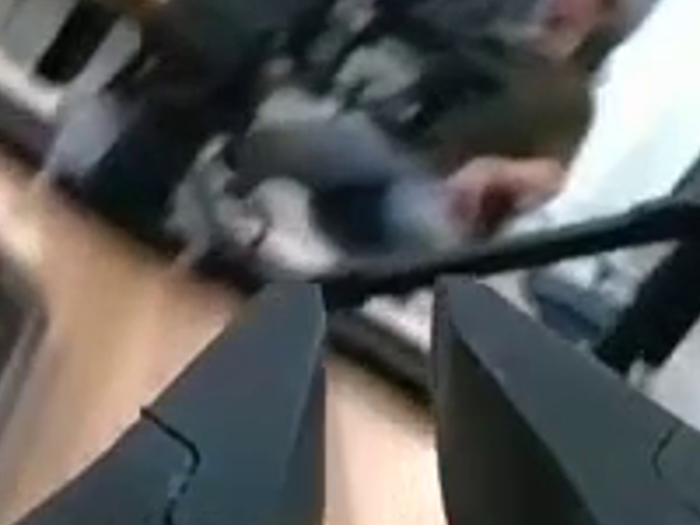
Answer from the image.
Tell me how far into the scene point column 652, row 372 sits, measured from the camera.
About 83.0 cm

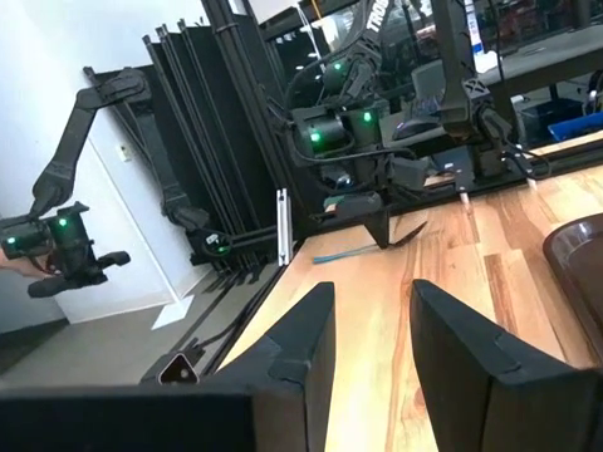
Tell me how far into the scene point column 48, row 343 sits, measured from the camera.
About 336.0 cm

